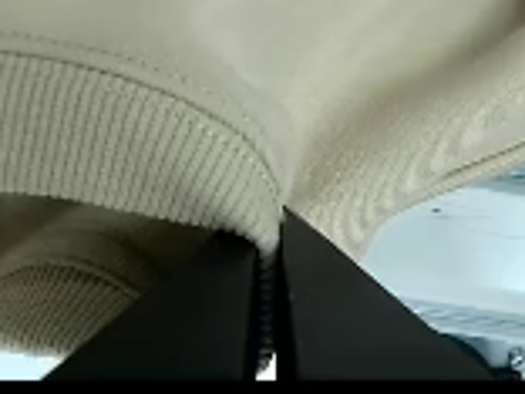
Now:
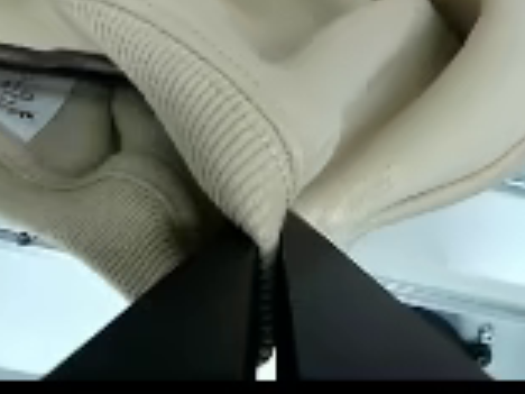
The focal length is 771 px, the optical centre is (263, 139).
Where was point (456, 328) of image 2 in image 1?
[482, 354]
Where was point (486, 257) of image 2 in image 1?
[513, 273]
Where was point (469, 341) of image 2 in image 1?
[497, 367]
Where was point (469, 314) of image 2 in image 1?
[496, 337]
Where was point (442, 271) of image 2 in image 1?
[463, 290]
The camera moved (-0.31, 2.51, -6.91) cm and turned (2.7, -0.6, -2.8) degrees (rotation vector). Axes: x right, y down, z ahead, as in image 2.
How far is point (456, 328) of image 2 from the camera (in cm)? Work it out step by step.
Match in image 1: (482, 354)
Lens distortion: small
With the camera's turn undone = (482, 354) rotated by (-2.7, 0.6, 2.8) degrees = (482, 405)
Shift in y = 405 − 328 = 77 px
Pixels from centre = 405 − 139 = 266 px
Depth = (focal length × move down − pixels from centre × move ahead) / shift = (771 × 2.51 − 266 × (-6.91)) / 77 = (1935.21 − (-1838.06)) / 77 = 3773.27 / 77 = 49.0 cm
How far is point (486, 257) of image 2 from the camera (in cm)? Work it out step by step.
Match in image 1: (513, 273)
Lens distortion: small
With the camera's turn undone = (513, 273) rotated by (-2.7, 0.6, 2.8) degrees = (517, 324)
Shift in y = 324 − 257 = 67 px
Pixels from centre = 324 − 139 = 185 px
Depth = (focal length × move down − pixels from centre × move ahead) / shift = (771 × 2.51 − 185 × (-6.91)) / 67 = (1935.21 − (-1278.35)) / 67 = 3213.56 / 67 = 48.0 cm
